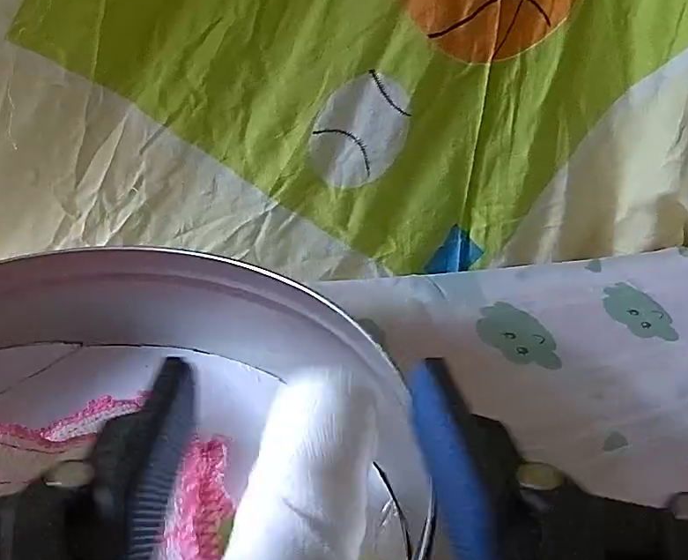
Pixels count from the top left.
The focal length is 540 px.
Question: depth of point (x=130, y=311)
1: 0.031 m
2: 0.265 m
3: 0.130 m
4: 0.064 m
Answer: 2

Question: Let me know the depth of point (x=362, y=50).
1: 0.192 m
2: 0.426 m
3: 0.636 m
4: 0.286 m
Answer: 4

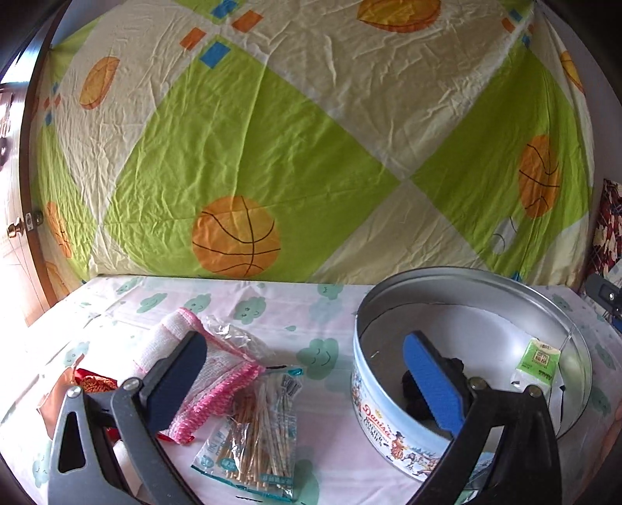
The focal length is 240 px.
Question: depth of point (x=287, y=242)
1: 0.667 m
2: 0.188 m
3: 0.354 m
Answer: 3

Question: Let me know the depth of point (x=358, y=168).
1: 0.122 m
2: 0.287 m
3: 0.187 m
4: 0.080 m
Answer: 2

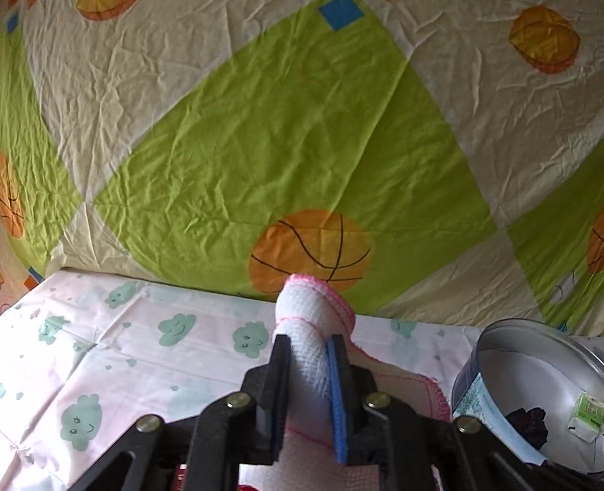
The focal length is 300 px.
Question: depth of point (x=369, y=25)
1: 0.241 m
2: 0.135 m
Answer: 1

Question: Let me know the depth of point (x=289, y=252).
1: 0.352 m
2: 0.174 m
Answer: 1

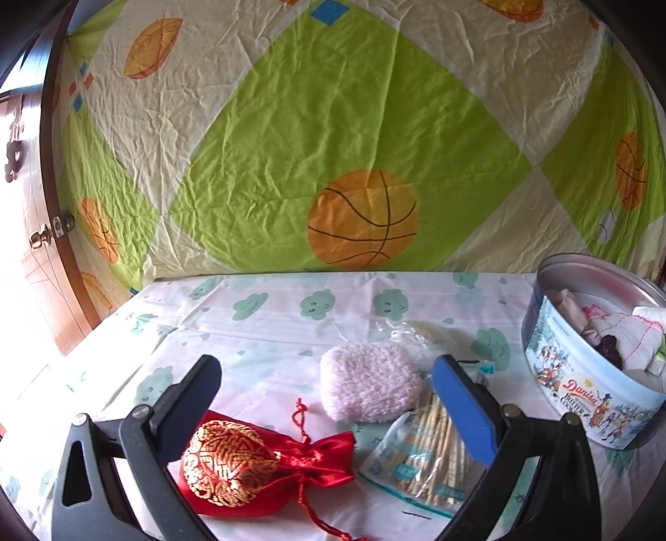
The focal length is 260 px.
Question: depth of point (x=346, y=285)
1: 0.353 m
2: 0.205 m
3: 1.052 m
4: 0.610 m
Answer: 1

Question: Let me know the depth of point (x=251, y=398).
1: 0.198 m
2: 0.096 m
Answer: 1

